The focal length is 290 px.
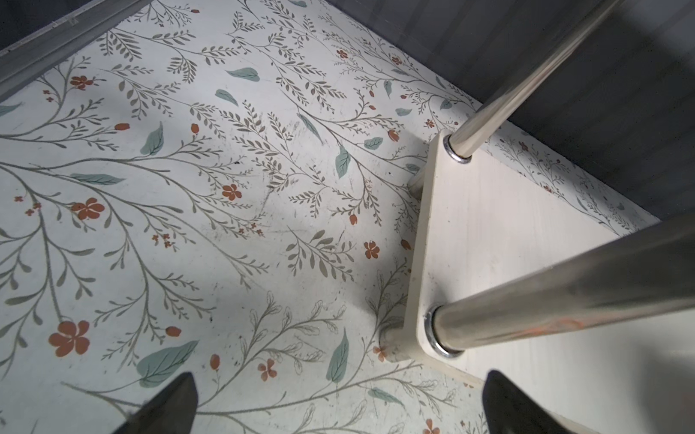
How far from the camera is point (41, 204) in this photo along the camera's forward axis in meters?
0.175

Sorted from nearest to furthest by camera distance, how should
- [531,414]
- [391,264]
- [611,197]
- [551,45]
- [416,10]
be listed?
[531,414], [551,45], [391,264], [416,10], [611,197]

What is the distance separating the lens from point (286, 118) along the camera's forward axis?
290 mm

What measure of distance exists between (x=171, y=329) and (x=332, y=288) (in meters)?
0.113

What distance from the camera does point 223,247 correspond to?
0.685 feet

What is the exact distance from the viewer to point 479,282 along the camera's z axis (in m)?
0.206

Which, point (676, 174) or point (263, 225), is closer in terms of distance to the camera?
point (263, 225)

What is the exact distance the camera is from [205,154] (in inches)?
9.30

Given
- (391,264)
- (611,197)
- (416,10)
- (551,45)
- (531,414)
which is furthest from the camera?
(611,197)

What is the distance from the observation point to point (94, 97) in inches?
8.62

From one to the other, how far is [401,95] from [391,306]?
0.878 ft

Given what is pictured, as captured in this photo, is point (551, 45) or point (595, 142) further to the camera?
point (595, 142)

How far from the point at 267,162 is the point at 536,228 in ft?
0.815

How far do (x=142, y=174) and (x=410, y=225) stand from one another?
234 mm

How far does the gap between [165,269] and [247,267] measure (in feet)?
0.172

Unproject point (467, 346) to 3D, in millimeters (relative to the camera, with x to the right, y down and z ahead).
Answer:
(66, 67, 160)

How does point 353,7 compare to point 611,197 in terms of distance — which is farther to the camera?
point 611,197

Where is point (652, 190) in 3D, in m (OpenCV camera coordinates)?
(0.566, -0.046, 0.554)

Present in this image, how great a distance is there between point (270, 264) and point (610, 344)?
0.275m

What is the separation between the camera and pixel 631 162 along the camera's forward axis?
1.728 feet

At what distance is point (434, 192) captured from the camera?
0.755ft

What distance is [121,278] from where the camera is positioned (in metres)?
0.175

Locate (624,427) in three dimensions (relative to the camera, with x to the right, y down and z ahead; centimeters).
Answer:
(19.1, 13.6, 20.1)
